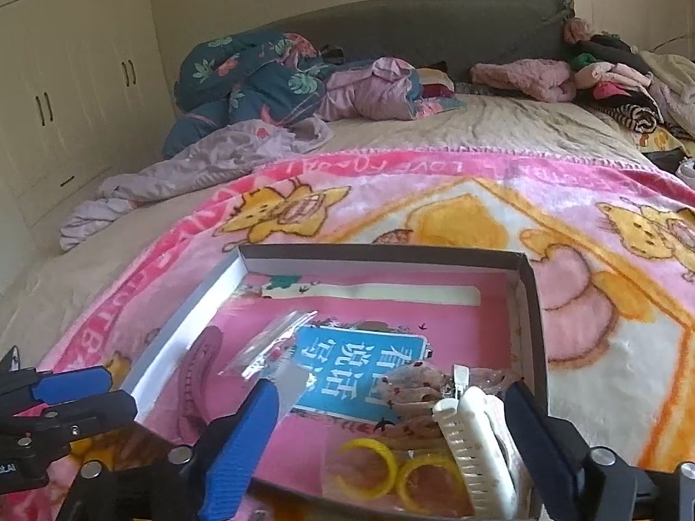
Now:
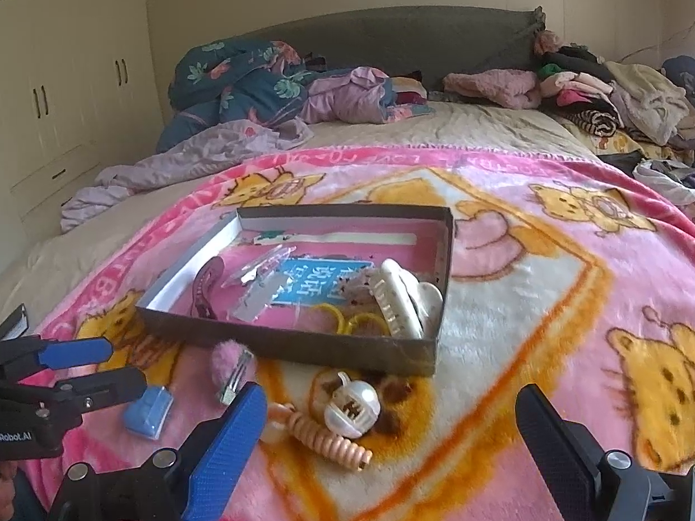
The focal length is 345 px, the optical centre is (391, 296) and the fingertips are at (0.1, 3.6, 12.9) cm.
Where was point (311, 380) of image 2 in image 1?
out of view
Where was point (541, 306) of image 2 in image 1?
[648, 410]
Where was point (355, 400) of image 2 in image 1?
out of view
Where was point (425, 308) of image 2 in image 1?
[516, 450]
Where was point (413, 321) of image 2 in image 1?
[504, 484]
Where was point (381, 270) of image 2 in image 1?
[459, 408]
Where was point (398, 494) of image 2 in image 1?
out of view
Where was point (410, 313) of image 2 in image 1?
[501, 472]
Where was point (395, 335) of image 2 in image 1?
[480, 512]
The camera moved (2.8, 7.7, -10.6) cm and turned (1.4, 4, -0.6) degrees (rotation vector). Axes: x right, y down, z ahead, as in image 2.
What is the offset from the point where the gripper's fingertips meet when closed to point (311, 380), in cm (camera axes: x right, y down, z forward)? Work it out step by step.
In image 1: out of view, so can't triangulate
Estimated depth: about 25.6 cm
Right of the camera: about -6.1 cm
Down from the camera: about 6.4 cm
From the fingertips = (right, down, depth) - fingertips = (-6.1, 6.4, 25.6) - (0.1, 3.6, 12.9) = (-6.2, 2.8, 12.7) cm
Would closing now pinch that exact spot? no
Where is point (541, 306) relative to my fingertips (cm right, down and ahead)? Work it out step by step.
In image 1: (648, 410)
Lens distortion: too large to triangulate
Estimated depth: about 30.3 cm
Right of the camera: about 14.2 cm
Down from the camera: about 0.9 cm
From the fingertips = (right, down, depth) - fingertips = (14.2, 0.9, 30.3) - (0.1, 3.6, 12.9) = (14.1, -2.7, 17.4) cm
Would closing now pinch that exact spot? no
